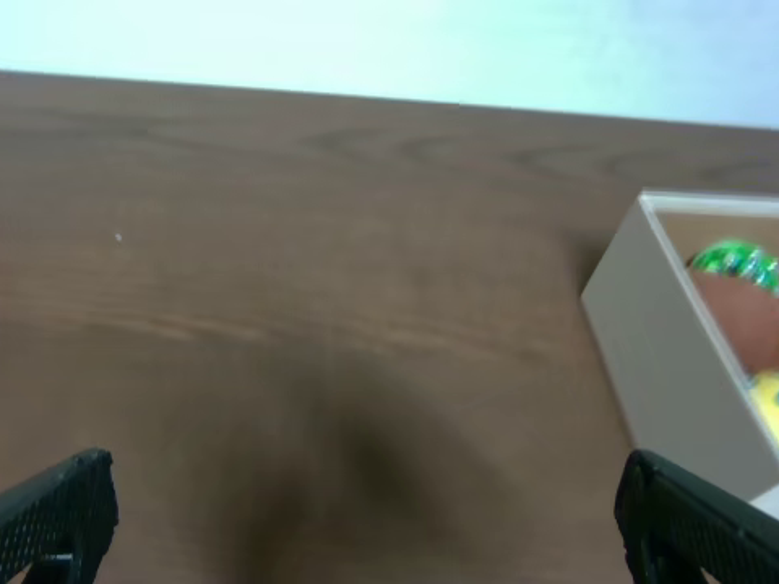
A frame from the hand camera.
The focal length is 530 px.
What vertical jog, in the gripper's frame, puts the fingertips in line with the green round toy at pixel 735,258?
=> Down 61 millimetres.
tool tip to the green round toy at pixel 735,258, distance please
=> 364 millimetres.
